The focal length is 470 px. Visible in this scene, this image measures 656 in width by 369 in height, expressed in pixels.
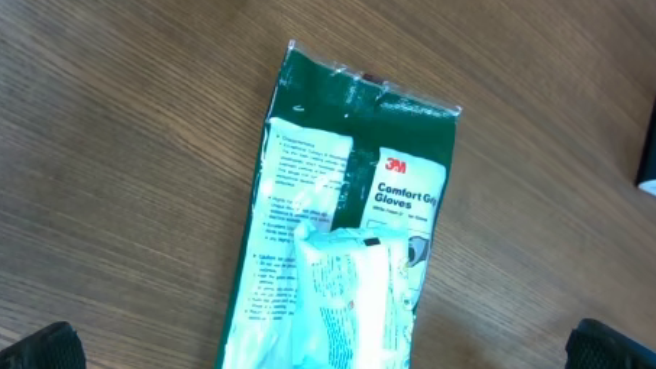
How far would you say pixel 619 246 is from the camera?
41.2 cm

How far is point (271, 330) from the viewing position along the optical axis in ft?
0.899

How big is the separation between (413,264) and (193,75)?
179 mm

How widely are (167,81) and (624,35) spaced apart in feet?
1.253

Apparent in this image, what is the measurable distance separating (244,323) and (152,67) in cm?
15.0

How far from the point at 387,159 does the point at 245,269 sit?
11.0 cm

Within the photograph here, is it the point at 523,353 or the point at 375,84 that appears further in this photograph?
the point at 523,353

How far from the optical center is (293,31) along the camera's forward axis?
284 mm

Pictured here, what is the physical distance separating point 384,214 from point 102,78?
179mm

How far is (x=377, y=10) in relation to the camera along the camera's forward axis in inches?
12.07

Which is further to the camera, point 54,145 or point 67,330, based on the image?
point 54,145

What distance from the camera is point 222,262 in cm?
27.3

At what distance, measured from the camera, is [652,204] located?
0.428 metres

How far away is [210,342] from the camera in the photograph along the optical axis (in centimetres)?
27.2

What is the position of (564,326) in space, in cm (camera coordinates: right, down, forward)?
(19.6, 11.8, 38.9)

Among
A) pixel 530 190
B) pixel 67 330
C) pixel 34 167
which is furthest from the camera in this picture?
pixel 530 190

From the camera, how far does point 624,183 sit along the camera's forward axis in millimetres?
411

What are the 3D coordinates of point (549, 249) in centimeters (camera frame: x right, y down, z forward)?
(17.9, 5.3, 37.8)

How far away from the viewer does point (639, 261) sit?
1.394 ft

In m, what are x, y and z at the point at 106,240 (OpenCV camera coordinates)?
(-0.117, 0.030, 0.248)

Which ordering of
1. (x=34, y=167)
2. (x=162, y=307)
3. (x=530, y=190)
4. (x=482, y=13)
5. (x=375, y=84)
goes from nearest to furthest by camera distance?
(x=34, y=167)
(x=162, y=307)
(x=375, y=84)
(x=482, y=13)
(x=530, y=190)

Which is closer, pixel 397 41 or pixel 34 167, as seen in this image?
pixel 34 167
